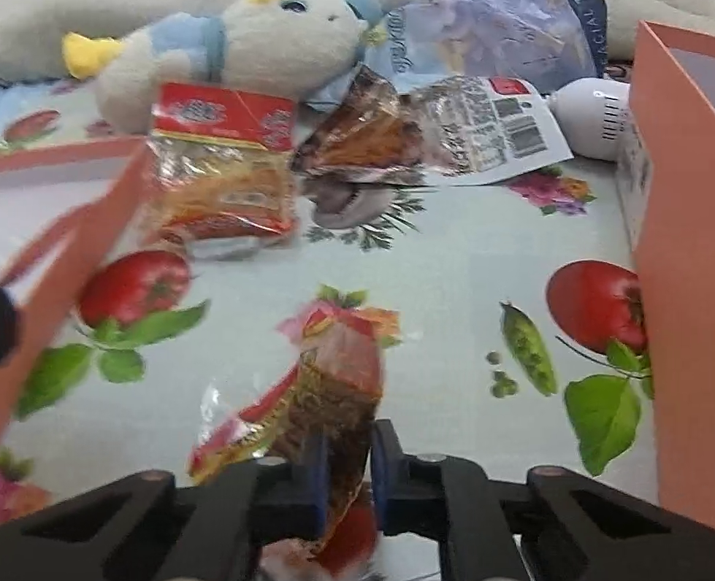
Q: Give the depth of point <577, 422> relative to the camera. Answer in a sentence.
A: The depth is 8.2 inches.
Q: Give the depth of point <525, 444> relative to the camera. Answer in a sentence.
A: The depth is 7.9 inches.
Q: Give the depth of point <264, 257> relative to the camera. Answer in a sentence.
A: The depth is 11.8 inches.
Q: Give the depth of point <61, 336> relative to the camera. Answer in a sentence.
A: The depth is 10.1 inches.
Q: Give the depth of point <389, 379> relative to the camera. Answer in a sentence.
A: The depth is 9.1 inches.
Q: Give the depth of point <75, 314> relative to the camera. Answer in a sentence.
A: The depth is 10.6 inches.
